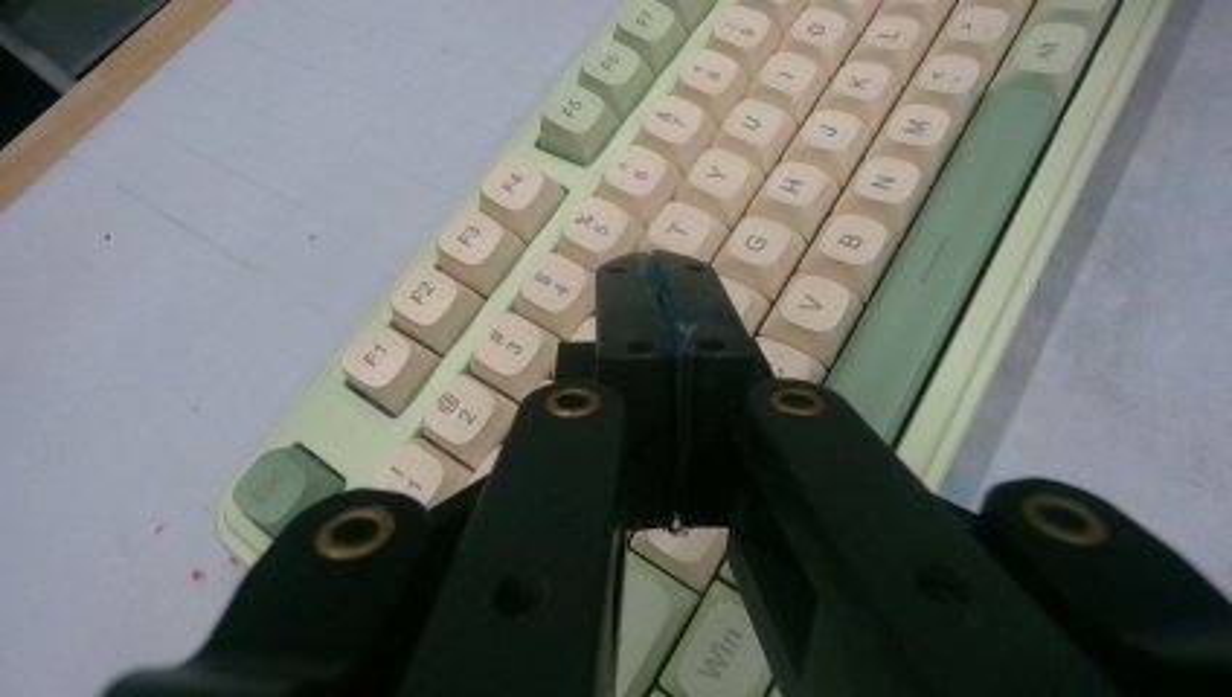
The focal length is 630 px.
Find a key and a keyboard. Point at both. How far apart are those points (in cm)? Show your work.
Key: pixel (387, 361), depth ≈ 15.2 cm
Keyboard: pixel (841, 146), depth ≈ 15.8 cm
Difference in the image plane ≈ 12.4 cm
Depth difference = 15.8 − 15.2 = 0.6 cm
Straight-line distance = √(difference in the image plane² + depth difference²) = √(12.4² + 0.6²) = 12.4 cm
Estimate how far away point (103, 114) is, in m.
0.329
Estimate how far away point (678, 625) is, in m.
0.121
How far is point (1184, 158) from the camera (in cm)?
16.7
